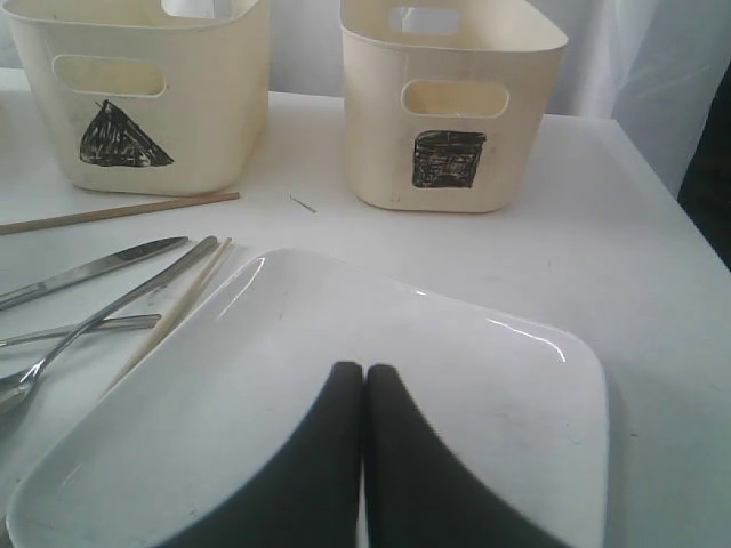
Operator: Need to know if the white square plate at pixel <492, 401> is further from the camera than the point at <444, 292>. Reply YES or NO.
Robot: NO
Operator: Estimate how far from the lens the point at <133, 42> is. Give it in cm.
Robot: 41.8
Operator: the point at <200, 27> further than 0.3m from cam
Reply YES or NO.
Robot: YES
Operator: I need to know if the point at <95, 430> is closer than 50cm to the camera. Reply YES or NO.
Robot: YES
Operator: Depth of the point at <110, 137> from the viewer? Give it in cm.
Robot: 47.7
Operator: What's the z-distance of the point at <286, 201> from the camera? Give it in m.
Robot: 0.517
